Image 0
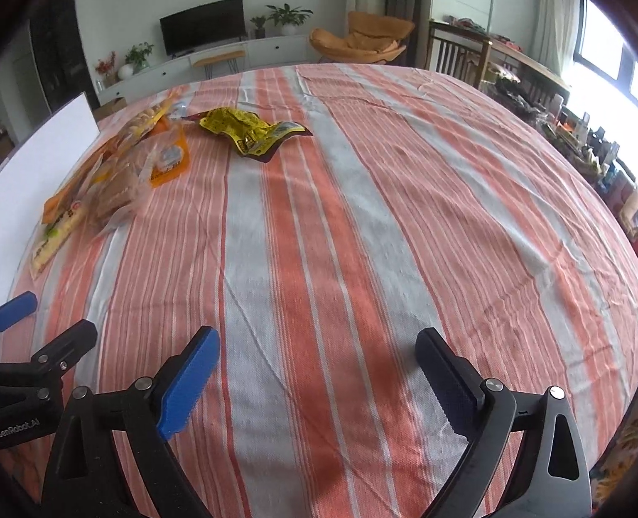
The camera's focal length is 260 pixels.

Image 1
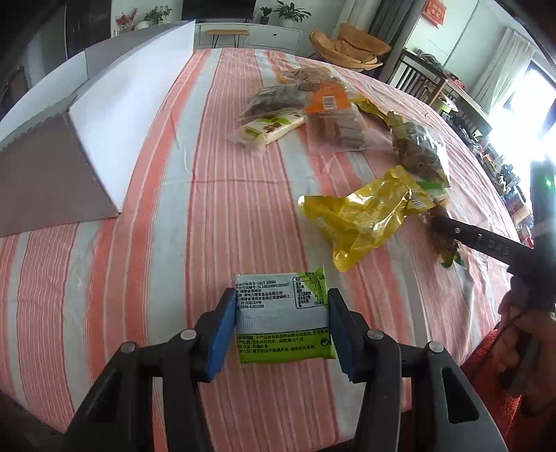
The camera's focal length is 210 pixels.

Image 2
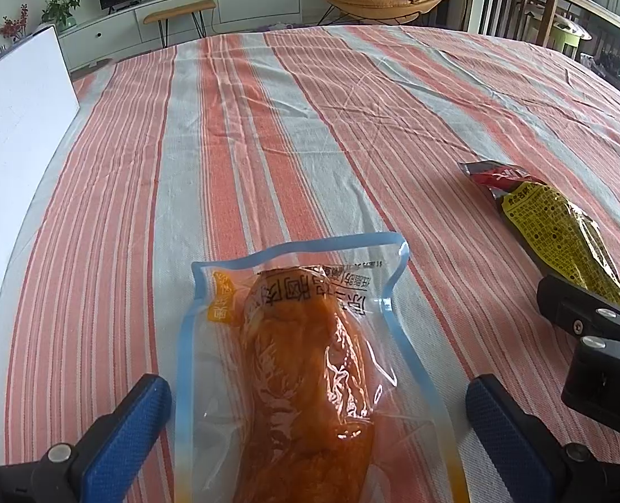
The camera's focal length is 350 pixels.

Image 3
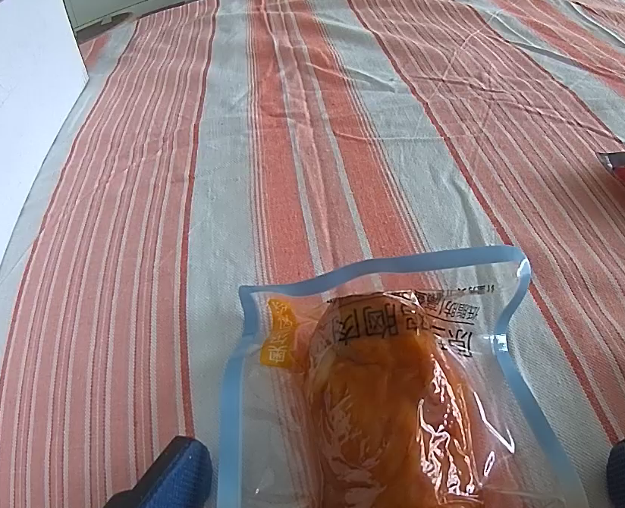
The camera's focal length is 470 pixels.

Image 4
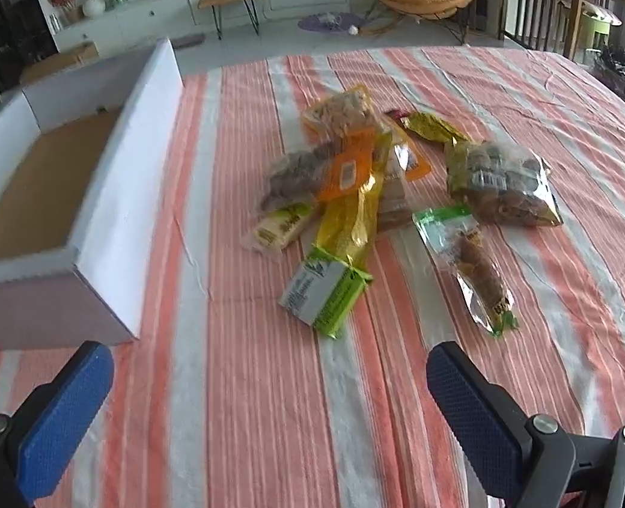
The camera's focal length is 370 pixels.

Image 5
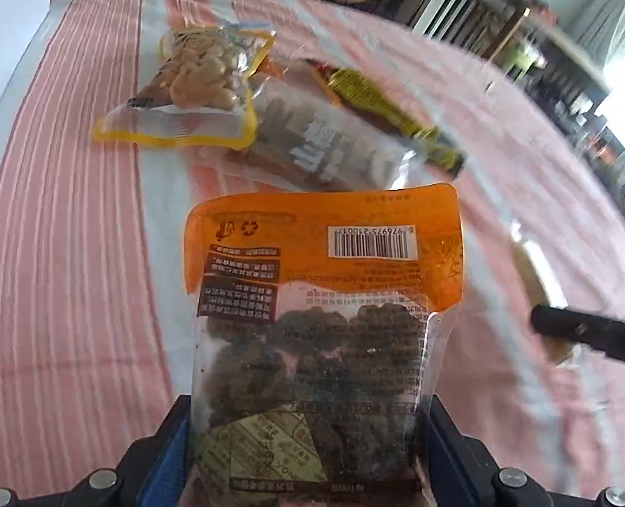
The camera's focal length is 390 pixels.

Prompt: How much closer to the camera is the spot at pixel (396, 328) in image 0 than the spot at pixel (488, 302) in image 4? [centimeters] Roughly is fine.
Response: 15 cm

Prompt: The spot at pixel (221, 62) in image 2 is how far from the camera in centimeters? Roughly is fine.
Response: 31 cm

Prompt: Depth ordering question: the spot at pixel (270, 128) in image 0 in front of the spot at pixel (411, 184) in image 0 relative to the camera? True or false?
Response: false

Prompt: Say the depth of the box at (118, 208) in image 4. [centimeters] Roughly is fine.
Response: 29 cm

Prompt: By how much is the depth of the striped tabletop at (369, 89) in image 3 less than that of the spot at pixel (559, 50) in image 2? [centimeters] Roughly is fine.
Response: 103 cm

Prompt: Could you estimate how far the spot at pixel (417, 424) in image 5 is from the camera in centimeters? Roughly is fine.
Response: 9 cm

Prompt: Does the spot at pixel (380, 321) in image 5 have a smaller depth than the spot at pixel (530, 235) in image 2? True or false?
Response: true

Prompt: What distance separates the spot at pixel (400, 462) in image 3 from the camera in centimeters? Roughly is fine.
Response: 8 cm

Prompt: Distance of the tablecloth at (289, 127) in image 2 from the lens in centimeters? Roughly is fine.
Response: 21 cm

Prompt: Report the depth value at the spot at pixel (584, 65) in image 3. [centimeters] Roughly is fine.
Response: 23 cm

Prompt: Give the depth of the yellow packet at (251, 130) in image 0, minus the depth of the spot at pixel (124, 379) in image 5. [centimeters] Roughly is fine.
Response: 7 cm

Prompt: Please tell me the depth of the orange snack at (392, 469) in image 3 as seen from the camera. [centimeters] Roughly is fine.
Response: 8 cm

